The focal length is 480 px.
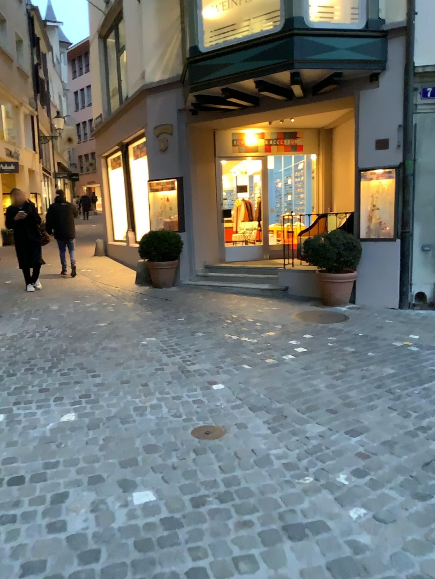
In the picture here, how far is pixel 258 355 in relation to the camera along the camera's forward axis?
4422 mm

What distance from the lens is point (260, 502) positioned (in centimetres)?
217

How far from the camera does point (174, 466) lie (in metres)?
2.49

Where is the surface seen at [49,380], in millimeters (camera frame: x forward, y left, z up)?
(3771, 1322, -769)

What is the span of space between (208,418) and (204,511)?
97 cm

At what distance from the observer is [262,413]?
3.14 meters

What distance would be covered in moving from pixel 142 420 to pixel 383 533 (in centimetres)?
159

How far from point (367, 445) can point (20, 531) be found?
1816 millimetres

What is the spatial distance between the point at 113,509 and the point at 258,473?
739 millimetres

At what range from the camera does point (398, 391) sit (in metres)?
3.50

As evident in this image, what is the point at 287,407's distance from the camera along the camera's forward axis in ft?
10.7

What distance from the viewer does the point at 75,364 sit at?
13.6 feet

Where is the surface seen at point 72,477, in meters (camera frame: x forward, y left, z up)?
(2.37, 0.72, -0.97)

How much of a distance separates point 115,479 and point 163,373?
161cm

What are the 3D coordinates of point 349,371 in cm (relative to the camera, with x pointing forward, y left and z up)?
(397, -111, -73)

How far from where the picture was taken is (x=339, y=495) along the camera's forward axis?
2213 mm

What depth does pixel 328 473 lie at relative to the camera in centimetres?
241
